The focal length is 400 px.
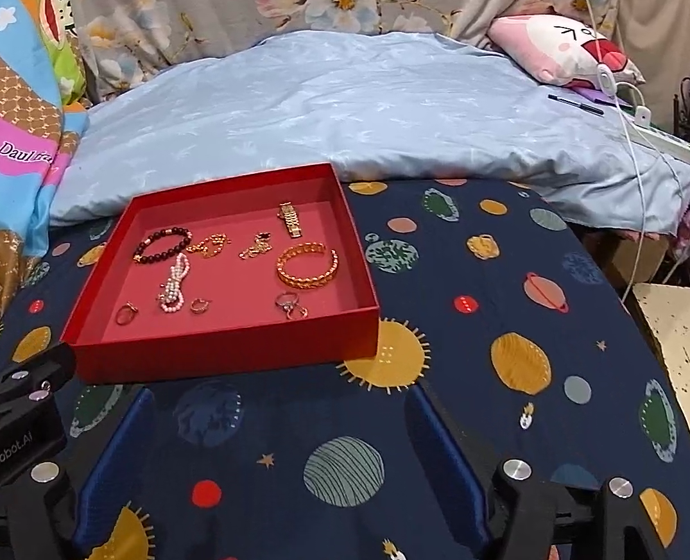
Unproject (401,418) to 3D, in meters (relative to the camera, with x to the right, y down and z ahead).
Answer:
(0.040, 0.091, 0.253)

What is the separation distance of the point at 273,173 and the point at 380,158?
0.140 meters

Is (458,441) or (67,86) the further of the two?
(67,86)

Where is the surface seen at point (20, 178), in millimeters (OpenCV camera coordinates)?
(-490, -165, 446)

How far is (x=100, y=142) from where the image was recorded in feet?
2.042

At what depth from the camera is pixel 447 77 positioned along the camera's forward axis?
827 millimetres

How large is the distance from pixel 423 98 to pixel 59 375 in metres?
0.726

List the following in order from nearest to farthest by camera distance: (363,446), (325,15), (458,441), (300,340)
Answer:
(458,441), (363,446), (300,340), (325,15)

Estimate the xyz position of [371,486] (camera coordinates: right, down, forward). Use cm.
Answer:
(2.0, 12.4, 21.8)

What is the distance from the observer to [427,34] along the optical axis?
1.058 metres

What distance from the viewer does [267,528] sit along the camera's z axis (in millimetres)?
197

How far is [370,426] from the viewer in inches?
9.82

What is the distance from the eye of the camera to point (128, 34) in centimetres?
91.0

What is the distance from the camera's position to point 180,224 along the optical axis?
1.461ft

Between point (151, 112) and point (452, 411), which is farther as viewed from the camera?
point (151, 112)

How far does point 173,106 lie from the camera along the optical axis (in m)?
0.745

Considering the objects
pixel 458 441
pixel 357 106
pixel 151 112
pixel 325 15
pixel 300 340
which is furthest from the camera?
pixel 325 15

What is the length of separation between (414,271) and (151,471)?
0.897 ft

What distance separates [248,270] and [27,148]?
1.691 feet

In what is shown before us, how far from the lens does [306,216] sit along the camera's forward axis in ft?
1.449

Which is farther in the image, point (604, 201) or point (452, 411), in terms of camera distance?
point (604, 201)

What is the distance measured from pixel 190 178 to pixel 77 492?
46.1 centimetres

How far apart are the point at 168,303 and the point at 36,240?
0.284 metres
